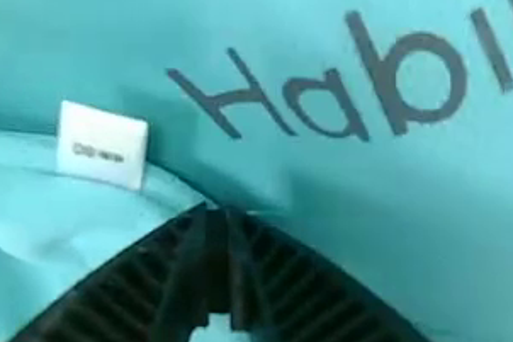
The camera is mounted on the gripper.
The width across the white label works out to 0.6 inches.
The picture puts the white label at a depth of 5.5 inches.
